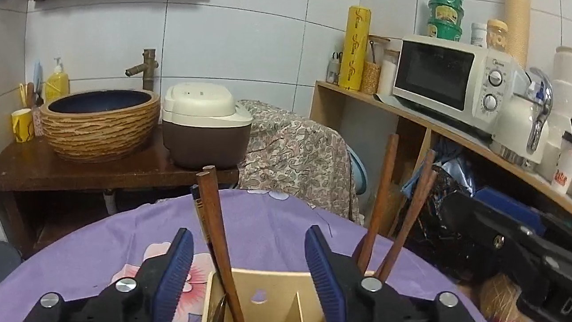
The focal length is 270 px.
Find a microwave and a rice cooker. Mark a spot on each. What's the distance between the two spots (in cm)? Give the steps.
Microwave: at (462, 82), depth ≈ 60.7 cm
Rice cooker: at (205, 126), depth ≈ 61.2 cm
Gap across the image ≈ 75.6 cm
Depth gap = 61.2 - 60.7 = 0.5 cm
Total distance = √(gap across the image² + depth gap²) = √(75.6² + 0.5²) = 75.6 cm
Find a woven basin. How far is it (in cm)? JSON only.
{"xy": [89, 126], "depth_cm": 57.6}
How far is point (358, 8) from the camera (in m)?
0.908
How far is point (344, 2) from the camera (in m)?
1.083
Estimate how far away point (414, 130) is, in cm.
91.7
